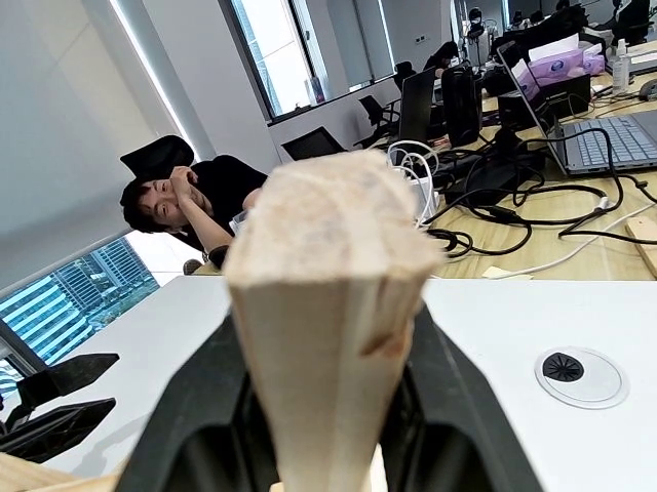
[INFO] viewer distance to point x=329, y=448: 6.7 cm
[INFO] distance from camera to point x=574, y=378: 23.5 cm
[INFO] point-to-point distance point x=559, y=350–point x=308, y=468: 27.3 cm
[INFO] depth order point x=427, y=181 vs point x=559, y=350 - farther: point x=427, y=181
